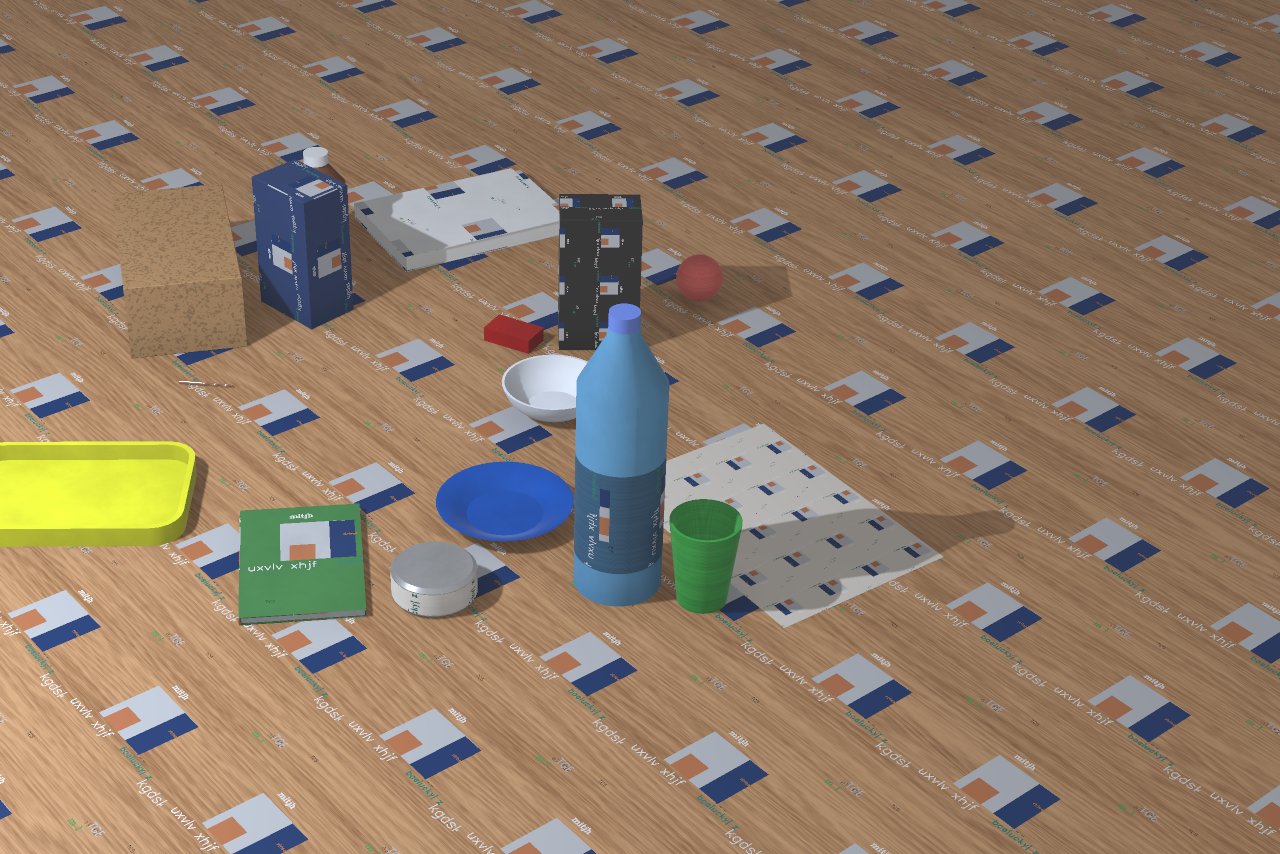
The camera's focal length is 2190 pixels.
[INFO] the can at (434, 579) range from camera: 2.13 metres
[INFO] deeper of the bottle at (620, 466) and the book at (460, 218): the book
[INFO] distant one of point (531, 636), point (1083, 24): point (1083, 24)
